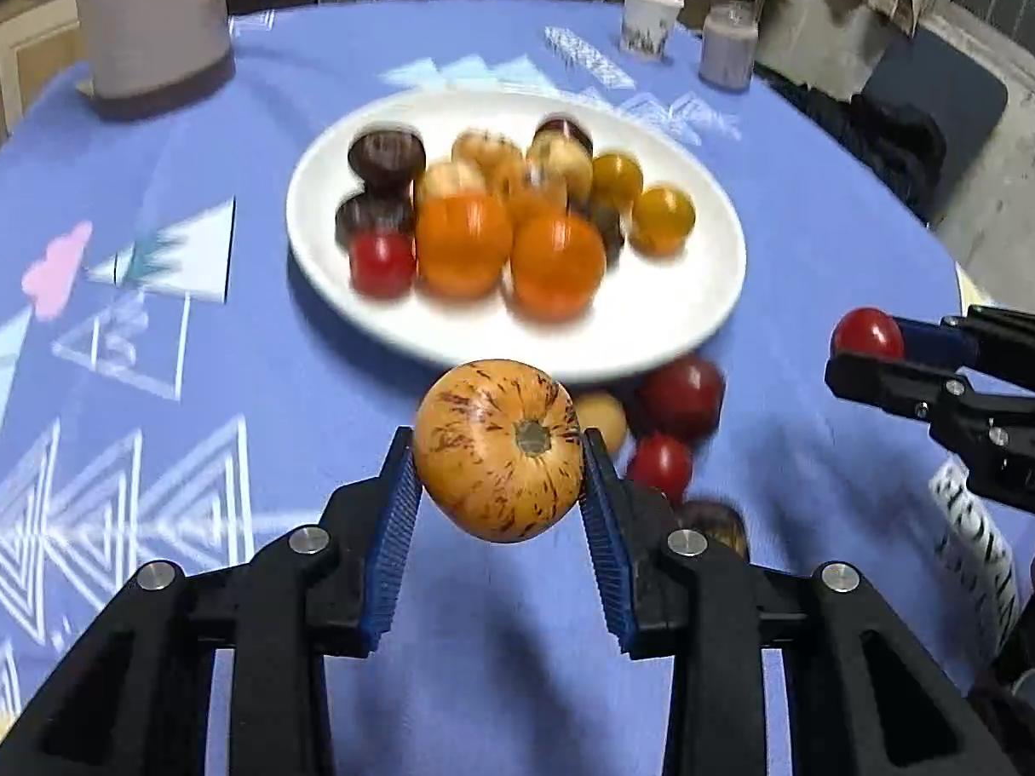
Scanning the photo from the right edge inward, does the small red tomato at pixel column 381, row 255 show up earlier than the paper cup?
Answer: No
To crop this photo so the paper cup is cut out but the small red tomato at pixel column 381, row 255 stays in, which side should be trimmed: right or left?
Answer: Right
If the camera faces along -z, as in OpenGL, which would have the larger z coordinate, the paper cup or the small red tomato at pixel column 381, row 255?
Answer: The small red tomato
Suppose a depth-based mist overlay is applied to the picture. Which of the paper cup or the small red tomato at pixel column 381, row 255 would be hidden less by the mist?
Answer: The small red tomato
